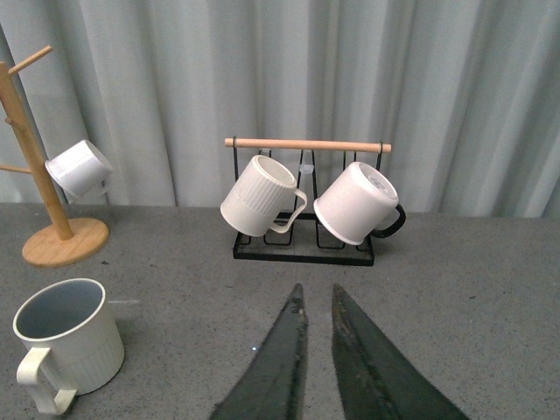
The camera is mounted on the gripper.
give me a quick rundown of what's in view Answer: A dark grey tabletop with a pale grey curtain behind it. Two white mugs sit in a black rack with a wooden bar at the back, and another hangs on a wooden stand at the left. A fourth white mug is on the table at the front left, and a dark blurry shape sticks in from the bottom edge.
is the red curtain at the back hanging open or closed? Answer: The curtain is pale grey, not red, and it looks closed across the back.
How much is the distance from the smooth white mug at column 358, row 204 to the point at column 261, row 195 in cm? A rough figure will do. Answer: 13 centimeters.
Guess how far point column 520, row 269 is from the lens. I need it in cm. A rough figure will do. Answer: 54 centimeters.
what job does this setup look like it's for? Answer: Probably putting mugs on racks
